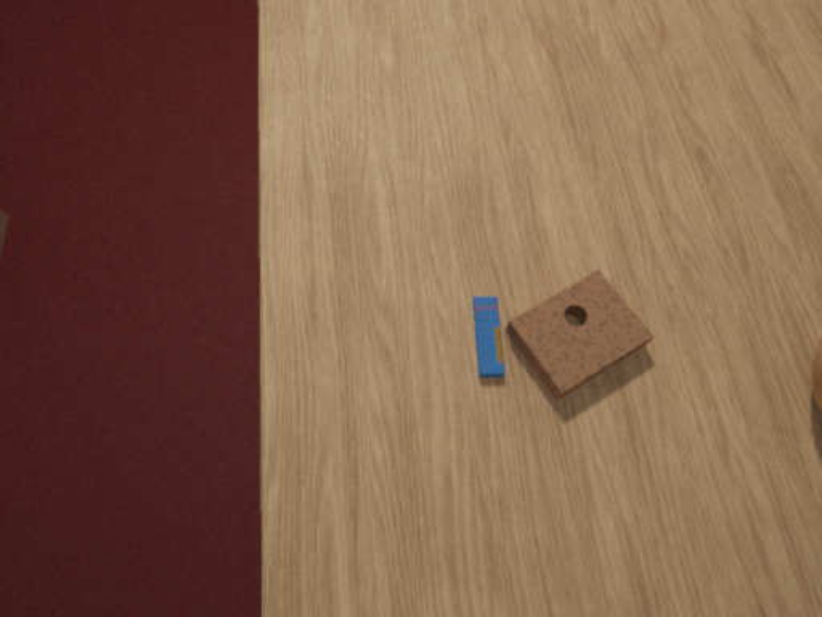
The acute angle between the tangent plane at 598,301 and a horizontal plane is 0 deg.
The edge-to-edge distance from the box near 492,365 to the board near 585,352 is 0.4 cm.
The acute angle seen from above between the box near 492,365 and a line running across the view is 88 deg.
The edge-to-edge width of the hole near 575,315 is 1.5 cm.
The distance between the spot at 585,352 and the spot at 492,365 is 5.8 cm.
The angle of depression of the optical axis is 65 deg.
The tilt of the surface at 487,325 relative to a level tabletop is 0 deg.
